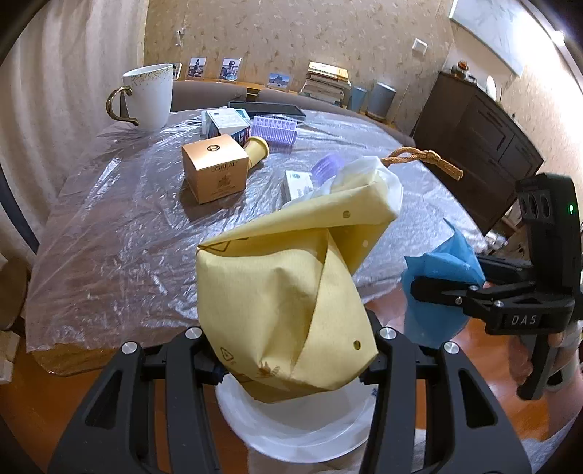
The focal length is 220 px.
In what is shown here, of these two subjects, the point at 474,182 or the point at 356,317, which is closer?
the point at 356,317

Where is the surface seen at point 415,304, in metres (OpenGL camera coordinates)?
(0.102, -0.052, -0.154)

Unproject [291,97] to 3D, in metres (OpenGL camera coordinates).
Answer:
(0.013, 0.758, -1.024)

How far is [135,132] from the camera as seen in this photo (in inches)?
12.38

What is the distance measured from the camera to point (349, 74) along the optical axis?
1069 millimetres

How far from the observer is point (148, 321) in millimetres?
151

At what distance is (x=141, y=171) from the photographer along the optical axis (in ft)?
0.84

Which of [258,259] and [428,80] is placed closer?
[258,259]

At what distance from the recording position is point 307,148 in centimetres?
36.8

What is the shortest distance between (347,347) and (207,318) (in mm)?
49

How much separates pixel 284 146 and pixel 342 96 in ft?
3.44

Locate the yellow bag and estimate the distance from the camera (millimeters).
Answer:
(281, 292), 70 millimeters

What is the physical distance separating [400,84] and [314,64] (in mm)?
552

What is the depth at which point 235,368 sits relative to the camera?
0.218 feet

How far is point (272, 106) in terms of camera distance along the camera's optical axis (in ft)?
1.37

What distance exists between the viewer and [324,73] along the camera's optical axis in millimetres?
989

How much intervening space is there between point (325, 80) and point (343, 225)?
130.5cm
